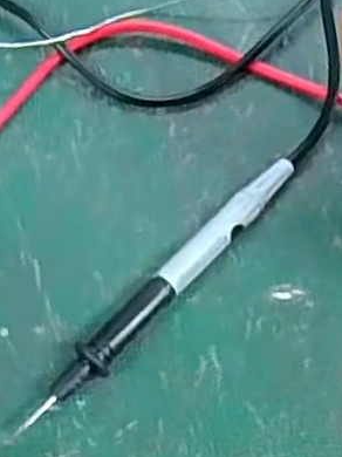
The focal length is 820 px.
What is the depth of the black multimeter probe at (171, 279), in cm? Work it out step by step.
Opposite edges: (15, 435), (292, 160)
Actual span ≈ 11.7 cm
Apparent span = √((292 - 15)² + (435 - 160)²) = 390 px
Depth = focal length × actual span / apparent span = 820 × 11.7 / 390 = 24.6 cm
